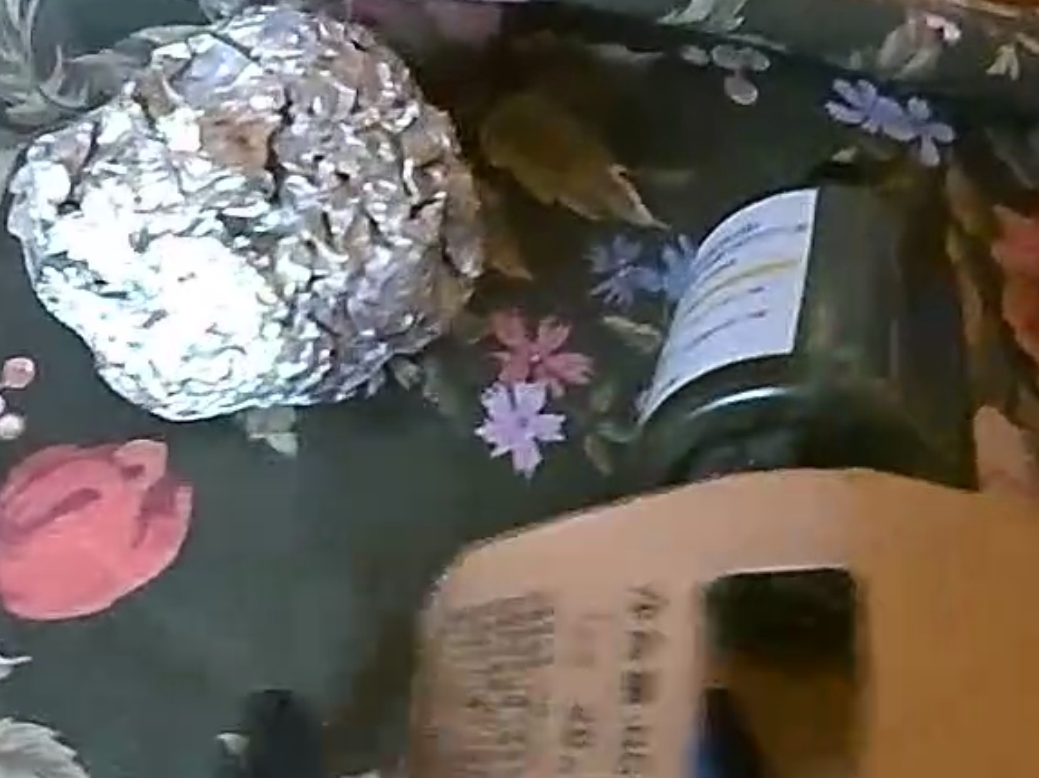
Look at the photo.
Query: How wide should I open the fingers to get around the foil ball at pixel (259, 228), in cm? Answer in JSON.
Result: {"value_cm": 5.3}
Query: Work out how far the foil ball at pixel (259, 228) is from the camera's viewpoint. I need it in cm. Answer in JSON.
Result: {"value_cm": 12.4}
